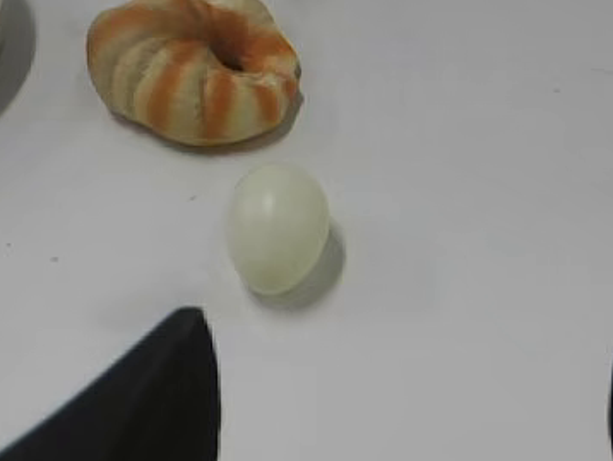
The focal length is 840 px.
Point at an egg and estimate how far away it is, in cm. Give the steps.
Pixel: (279, 220)
Edge pixels: (278, 163), (278, 293)
Size in pixels = 293 − 163 = 130 px
Real size ≈ 5.7 cm
Depth = focal length × real size / size in pixels = 840 × 5.7 / 130 = 36.8 cm
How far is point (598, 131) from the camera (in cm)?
46.2
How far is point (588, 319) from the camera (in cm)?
38.8
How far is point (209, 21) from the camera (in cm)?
44.5
